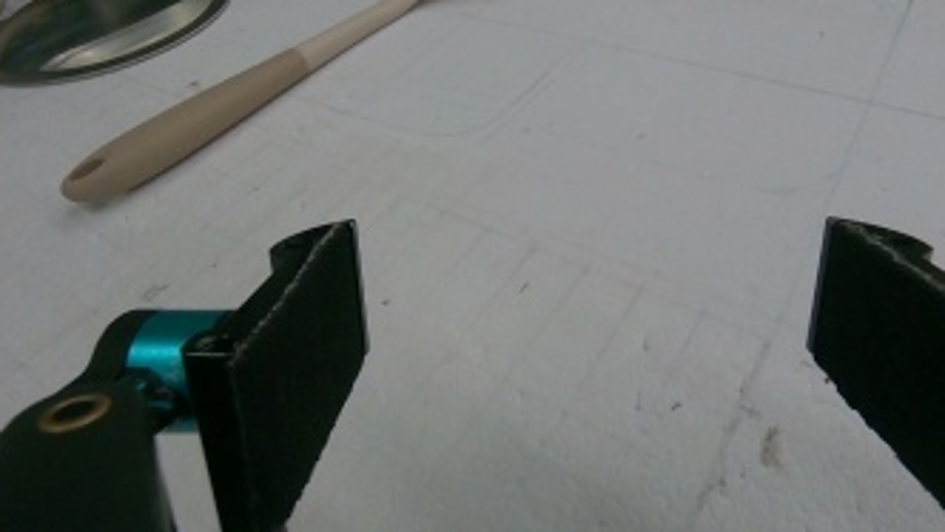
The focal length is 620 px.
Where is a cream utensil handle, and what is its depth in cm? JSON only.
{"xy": [177, 132], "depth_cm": 25.7}
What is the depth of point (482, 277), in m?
0.203
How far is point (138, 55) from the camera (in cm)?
33.8
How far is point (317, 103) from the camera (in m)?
0.288
